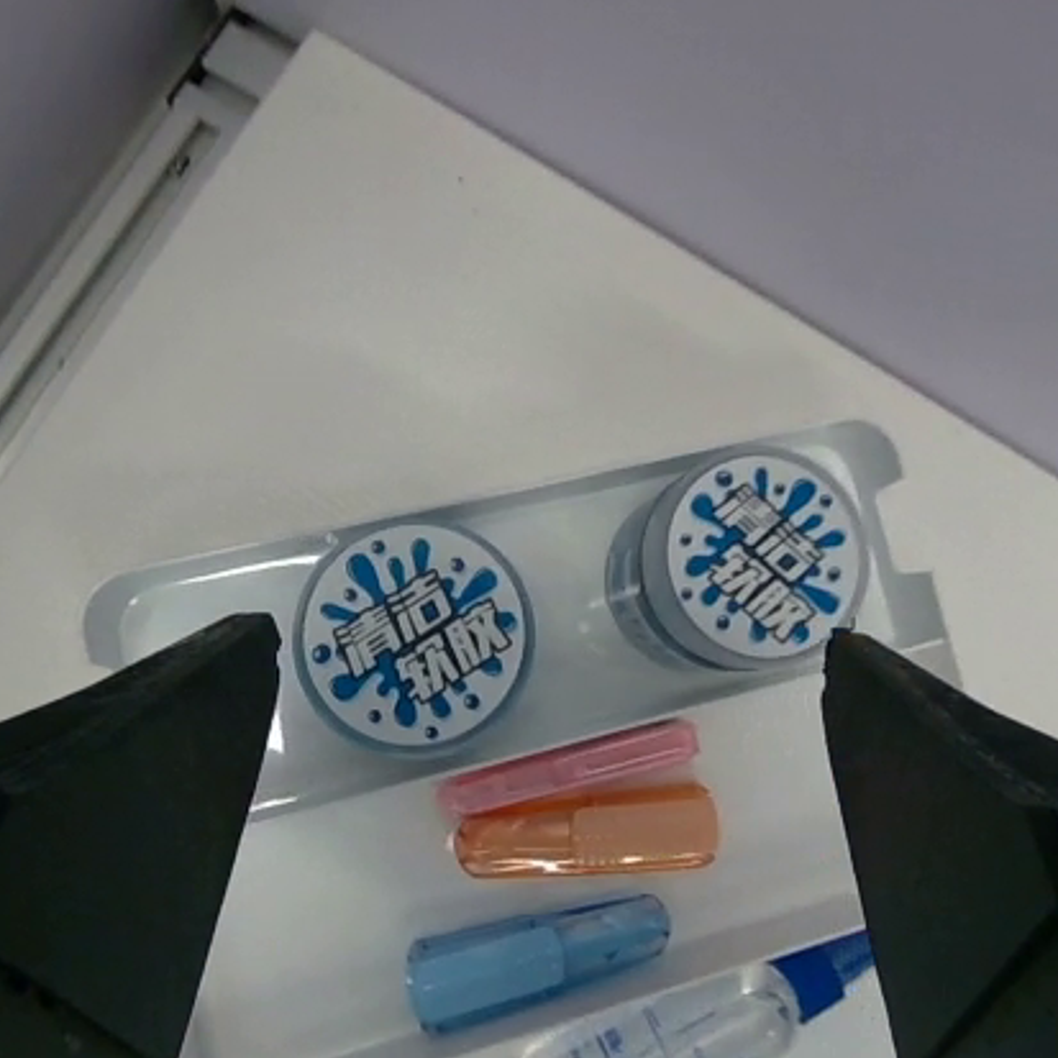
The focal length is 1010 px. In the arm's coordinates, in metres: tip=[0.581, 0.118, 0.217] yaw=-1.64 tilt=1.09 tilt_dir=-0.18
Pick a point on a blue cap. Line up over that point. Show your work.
Blue cap: pixel (539, 964)
Where the gripper would land: (466, 685)
Error right in the image ≈ 0.031 m
Error up in the image ≈ -0.084 m
Image right, in the arm's axes = (cos(yaw), sin(yaw)) = (cos(-1.64), sin(-1.64)) = (-0.069, -0.998)
Image up, in the arm's axes = (-sin(yaw), cos(yaw)) = (0.998, -0.069)
Move = error right × image right + error up × image up = 0.031 × (-0.069, -0.998) + (-0.084) × (0.998, -0.069) = (-0.086, -0.025) m
Target = tip + move = (0.581, 0.118) + (-0.086, -0.025) = (0.495, 0.093) m
Distance to move = √((-0.086)² + (-0.025)²) = 0.090 m
Lined up before the move (within 0.02 m)? 0.090 ≥ 0.02, so no
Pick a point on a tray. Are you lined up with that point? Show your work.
Tray: pixel (149, 616)
Where the gripper would land: (466, 685)
Error right in the image ≈ -0.096 m
Error up in the image ≈ 0.022 m
Image right, in the arm's axes = (cos(yaw), sin(yaw)) = (cos(-1.64), sin(-1.64)) = (-0.069, -0.998)
Image up, in the arm's axes = (-sin(yaw), cos(yaw)) = (0.998, -0.069)
Move = error right × image right + error up × image up = -0.096 × (-0.069, -0.998) + 0.022 × (0.998, -0.069) = (0.029, 0.094) m
Target = tip + move = (0.581, 0.118) + (0.029, 0.094) = (0.610, 0.212) m
Distance to move = √(0.029² + 0.094²) = 0.098 m
Lined up (within 0.02 m)? 0.098 ≥ 0.02, so no
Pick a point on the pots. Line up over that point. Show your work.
Pots: pixel (406, 636)
Where the gripper would land: (466, 685)
Error right in the image ≈ -0.017 m
Error up in the image ≈ 0.012 m
Image right, in the arm's axes = (cos(yaw), sin(yaw)) = (cos(-1.64), sin(-1.64)) = (-0.069, -0.998)
Image up, in the arm's axes = (-sin(yaw), cos(yaw)) = (0.998, -0.069)
Move = error right × image right + error up × image up = -0.017 × (-0.069, -0.998) + 0.012 × (0.998, -0.069) = (0.013, 0.016) m
Target = tip + move = (0.581, 0.118) + (0.013, 0.016) = (0.594, 0.134) m
Distance to move = √(0.013² + 0.016²) = 0.021 m
Lined up before the move (within 0.02 m)? 0.021 ≥ 0.02, so no
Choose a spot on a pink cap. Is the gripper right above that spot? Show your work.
Pink cap: pixel (564, 769)
Where the gripper would land: (466, 685)
Error right in the image ≈ 0.037 m
Error up in the image ≈ -0.024 m
Image right, in the arm's axes = (cos(yaw), sin(yaw)) = (cos(-1.64), sin(-1.64)) = (-0.069, -0.998)
Image up, in the arm's axes = (-sin(yaw), cos(yaw)) = (0.998, -0.069)
Move = error right × image right + error up × image up = 0.037 × (-0.069, -0.998) + (-0.024) × (0.998, -0.069) = (-0.027, -0.035) m
Target = tip + move = (0.581, 0.118) + (-0.027, -0.035) = (0.554, 0.083) m
Distance to move = √((-0.027)² + (-0.035)²) = 0.044 m
Lined up (within 0.02 m)? 0.044 ≥ 0.02, so no
